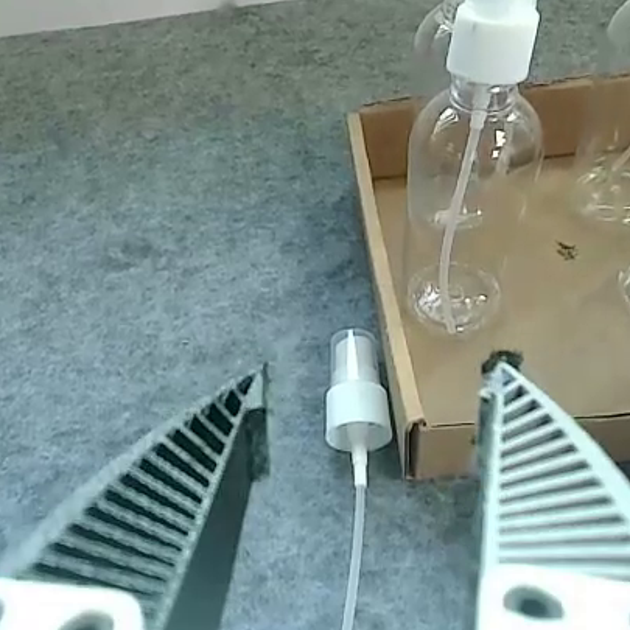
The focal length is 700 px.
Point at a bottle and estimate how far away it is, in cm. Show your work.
Pixel: (476, 142)
Endpoints: (417, 119), (538, 125)
Span in pixels = sqrt((538 - 417)**2 + (125 - 119)**2) = 121 px
Actual span ~ 3.7 cm
Distance = focal length * actual span / span in pixels = 700 * 3.7 / 121 = 21.4 cm
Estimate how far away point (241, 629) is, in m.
0.217
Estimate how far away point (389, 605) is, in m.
0.216
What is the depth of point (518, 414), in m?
0.112
